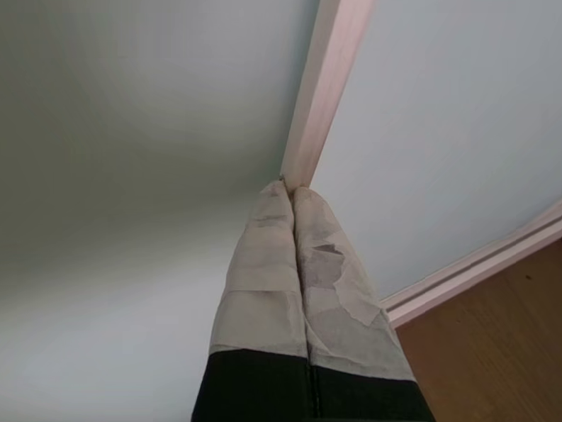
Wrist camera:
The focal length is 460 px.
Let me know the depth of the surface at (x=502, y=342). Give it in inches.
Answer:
Around 40.2 in
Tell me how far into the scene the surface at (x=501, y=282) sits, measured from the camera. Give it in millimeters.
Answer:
Around 1075 mm
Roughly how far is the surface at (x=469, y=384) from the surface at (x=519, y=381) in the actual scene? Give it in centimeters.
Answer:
Around 11.1 cm
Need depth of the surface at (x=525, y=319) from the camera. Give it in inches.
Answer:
Around 40.9 in
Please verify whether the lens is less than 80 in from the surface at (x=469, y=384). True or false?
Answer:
True
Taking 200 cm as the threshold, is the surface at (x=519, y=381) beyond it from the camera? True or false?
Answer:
False
